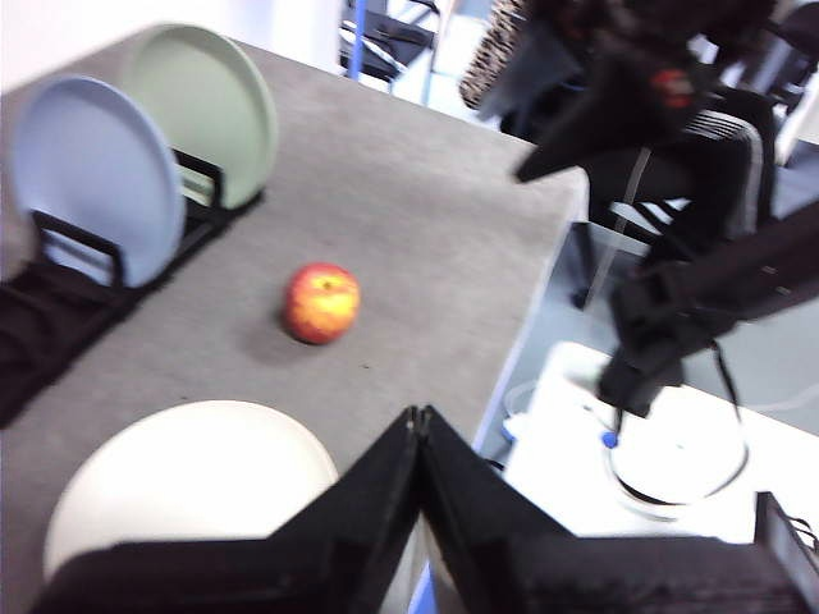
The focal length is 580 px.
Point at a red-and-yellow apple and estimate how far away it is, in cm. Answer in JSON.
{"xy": [321, 303], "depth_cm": 54.5}
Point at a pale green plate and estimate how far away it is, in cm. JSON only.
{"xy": [206, 96], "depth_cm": 65.2}
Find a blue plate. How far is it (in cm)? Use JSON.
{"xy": [90, 179], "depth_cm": 56.7}
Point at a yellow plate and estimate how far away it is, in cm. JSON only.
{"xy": [186, 480], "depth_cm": 47.3}
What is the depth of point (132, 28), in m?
0.96
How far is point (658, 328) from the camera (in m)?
0.48
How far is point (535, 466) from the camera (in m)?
0.53
